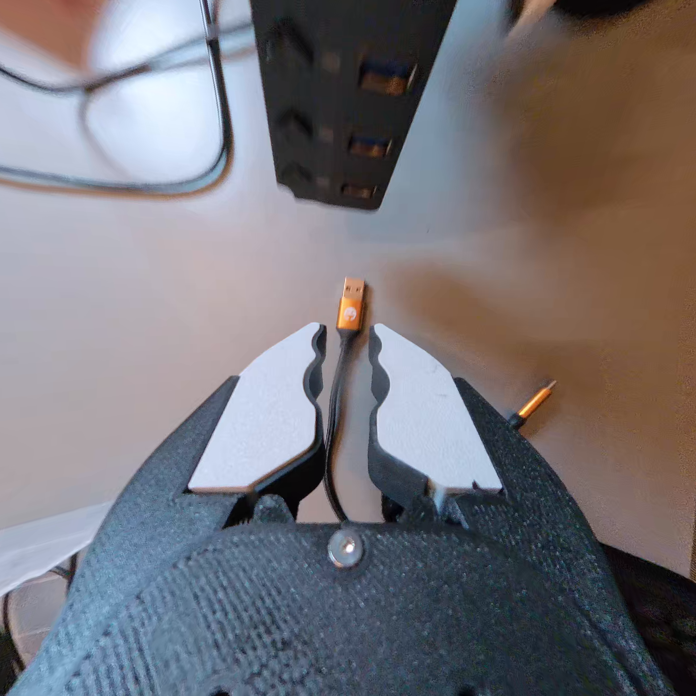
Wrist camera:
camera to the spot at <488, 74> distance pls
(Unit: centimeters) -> It's about 16.4cm away.
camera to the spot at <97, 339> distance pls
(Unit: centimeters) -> It's about 18.7cm away.
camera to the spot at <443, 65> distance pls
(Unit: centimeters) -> It's about 16.5cm away.
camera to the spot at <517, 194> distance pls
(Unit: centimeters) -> It's about 16.7cm away.
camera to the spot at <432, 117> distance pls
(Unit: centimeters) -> It's about 16.7cm away.
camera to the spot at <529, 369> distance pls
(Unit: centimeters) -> It's about 17.4cm away.
